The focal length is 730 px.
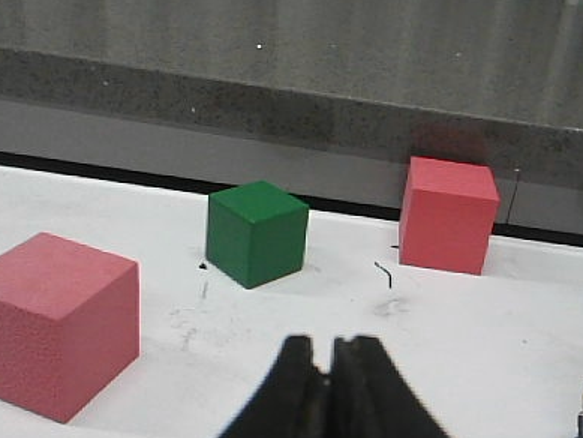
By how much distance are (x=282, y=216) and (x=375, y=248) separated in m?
0.100

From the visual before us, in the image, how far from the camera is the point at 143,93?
0.563 metres

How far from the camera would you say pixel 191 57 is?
1.939 feet

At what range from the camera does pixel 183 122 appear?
0.571 m

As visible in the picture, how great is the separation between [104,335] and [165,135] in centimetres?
24.9

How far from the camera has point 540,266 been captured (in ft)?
1.745

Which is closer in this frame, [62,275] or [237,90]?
[62,275]

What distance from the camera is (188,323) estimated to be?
0.431 meters

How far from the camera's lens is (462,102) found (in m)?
0.556

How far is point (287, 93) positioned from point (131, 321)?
0.763 feet

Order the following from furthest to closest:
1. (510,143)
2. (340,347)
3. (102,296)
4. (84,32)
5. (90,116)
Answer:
(84,32)
(90,116)
(510,143)
(102,296)
(340,347)

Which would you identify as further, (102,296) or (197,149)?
(197,149)

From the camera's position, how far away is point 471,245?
0.501m

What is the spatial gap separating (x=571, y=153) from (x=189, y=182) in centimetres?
29.7

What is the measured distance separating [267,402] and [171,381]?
29.9 centimetres

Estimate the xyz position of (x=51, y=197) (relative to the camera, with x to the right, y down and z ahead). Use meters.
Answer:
(-0.176, -0.016, 0.558)

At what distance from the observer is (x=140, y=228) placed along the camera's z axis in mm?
526

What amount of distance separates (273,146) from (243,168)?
3.2 centimetres

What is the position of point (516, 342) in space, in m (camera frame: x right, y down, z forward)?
(0.138, 0.076, 0.443)

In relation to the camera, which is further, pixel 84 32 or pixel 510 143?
pixel 84 32

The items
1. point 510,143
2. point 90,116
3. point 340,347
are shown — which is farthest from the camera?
point 90,116

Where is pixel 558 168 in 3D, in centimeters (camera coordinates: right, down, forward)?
(20.1, -3.8, 54.2)

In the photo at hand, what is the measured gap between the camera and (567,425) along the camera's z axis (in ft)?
1.247
